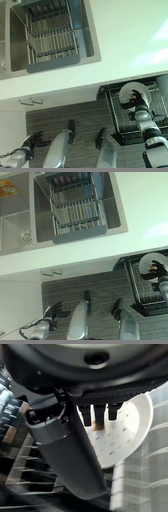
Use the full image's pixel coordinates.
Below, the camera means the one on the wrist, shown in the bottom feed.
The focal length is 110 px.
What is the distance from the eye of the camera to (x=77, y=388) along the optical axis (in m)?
0.053

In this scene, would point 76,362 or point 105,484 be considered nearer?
point 76,362

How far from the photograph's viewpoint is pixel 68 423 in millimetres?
61

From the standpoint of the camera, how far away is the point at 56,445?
0.065 m

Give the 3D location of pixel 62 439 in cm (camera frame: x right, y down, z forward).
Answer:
(-1.3, 0.7, 6.3)

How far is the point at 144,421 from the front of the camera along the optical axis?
0.456 ft

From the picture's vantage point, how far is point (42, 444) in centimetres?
6.5

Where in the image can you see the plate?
[127,428]

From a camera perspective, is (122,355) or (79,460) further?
(79,460)

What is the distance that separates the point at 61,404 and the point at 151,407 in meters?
0.132

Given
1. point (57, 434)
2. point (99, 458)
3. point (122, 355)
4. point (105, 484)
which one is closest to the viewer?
point (122, 355)

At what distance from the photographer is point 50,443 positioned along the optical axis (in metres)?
0.064

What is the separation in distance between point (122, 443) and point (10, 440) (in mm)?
164

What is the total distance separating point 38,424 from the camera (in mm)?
60

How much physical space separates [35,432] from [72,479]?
0.047 meters

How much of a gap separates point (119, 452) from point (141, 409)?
0.068m

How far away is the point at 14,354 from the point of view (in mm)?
42

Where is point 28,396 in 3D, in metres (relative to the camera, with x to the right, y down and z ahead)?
(-0.030, -0.017, 0.058)
